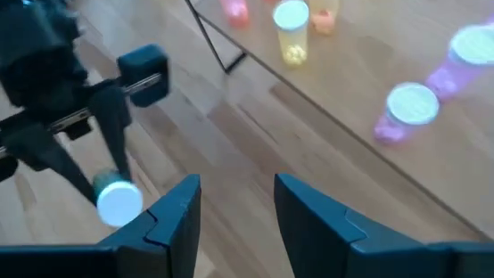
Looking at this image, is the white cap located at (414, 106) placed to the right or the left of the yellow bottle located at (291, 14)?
right

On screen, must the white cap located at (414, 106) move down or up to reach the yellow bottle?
up

